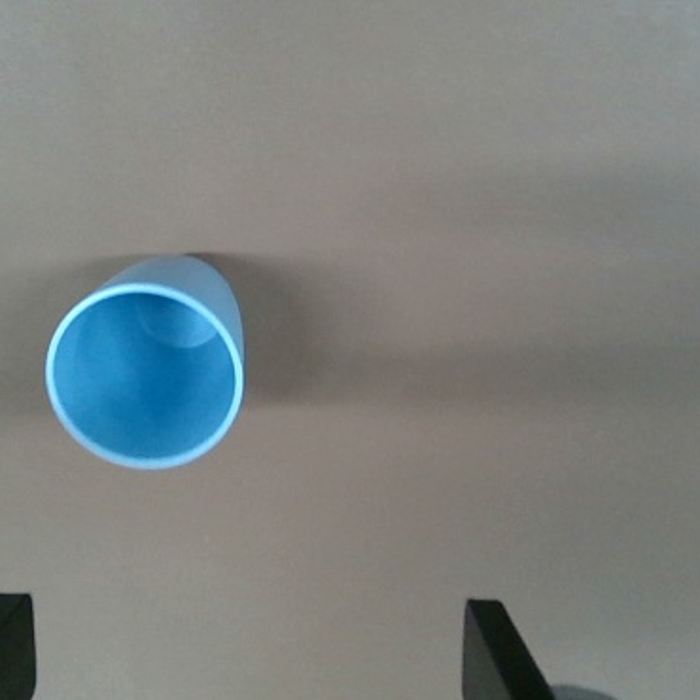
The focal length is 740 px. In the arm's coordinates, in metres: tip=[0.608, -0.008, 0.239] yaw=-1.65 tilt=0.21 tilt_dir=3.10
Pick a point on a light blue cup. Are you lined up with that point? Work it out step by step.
Light blue cup: pixel (144, 358)
Going straight down, the gripper lands at: (275, 315)
Gap right in the image: about -0.068 m
Gap up in the image: about -0.016 m
Image right, in the arm's axes = (cos(yaw), sin(yaw)) = (cos(-1.65), sin(-1.65)) = (-0.079, -0.997)
Image up, in the arm's axes = (-sin(yaw), cos(yaw)) = (0.997, -0.079)
Move = gap right * image right + gap up * image up = -0.068 * (-0.079, -0.997) + (-0.016) * (0.997, -0.079) = (-0.011, 0.069) m
Goal = tip + move = (0.608, -0.008) + (-0.011, 0.069) = (0.597, 0.061) m
Distance to move = sqrt((-0.011)^2 + 0.069^2) = 0.070 m
Lined up (within 0.02 m)? 0.070 >= 0.02, so no
